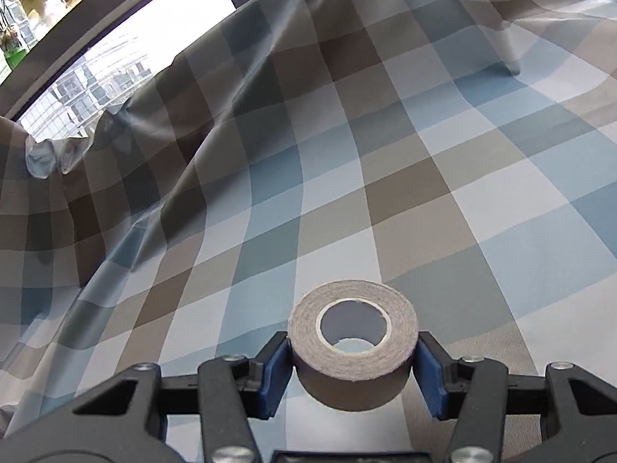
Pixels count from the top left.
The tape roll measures 4 cm across.
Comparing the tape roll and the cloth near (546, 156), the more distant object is the cloth.
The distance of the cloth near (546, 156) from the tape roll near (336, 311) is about 20 cm.
